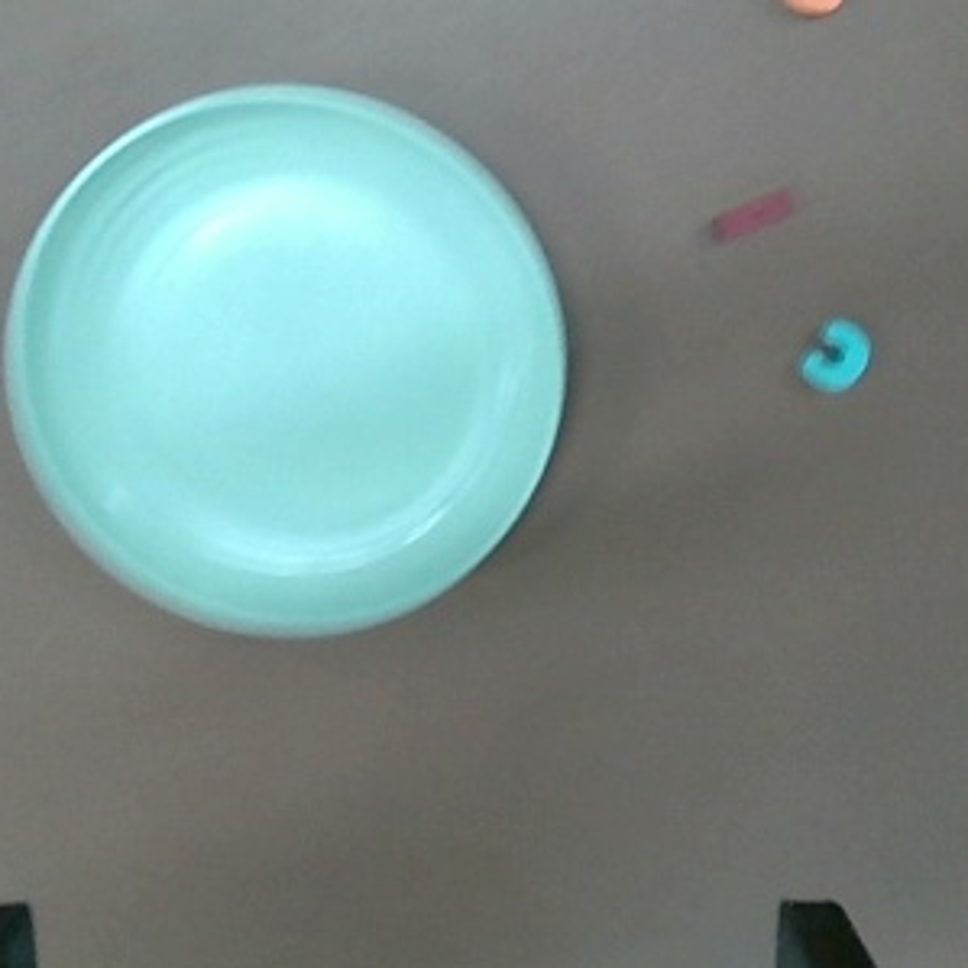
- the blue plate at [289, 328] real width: 20 cm
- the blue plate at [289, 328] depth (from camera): 47 cm
